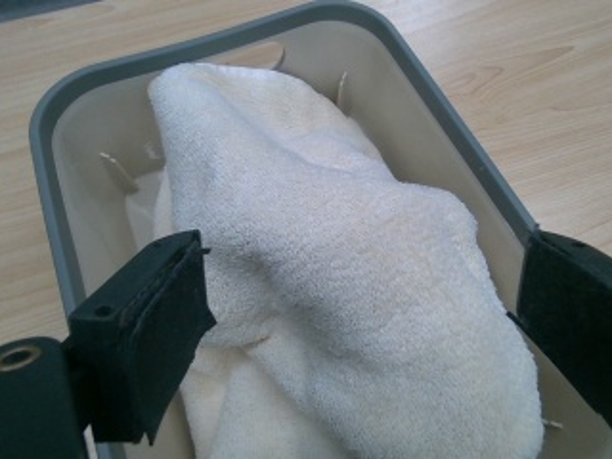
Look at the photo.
[request] Determine whether point (335, 87) is positioned at a distance of less than 0.5 m from the camera.
(a) Yes (b) No
[reply] a
[request] Determine whether point (557, 213) is positioned at a distance of less than 0.7 m from the camera.
(a) No (b) Yes
[reply] b
[request] Determine whether point (335, 253) is positioned at a distance of less than 0.082 m from the camera.
(a) Yes (b) No
[reply] b
[request] Determine whether the towel at (335, 220) is positioned at a distance of less than 0.09 m from the camera.
(a) No (b) Yes
[reply] a
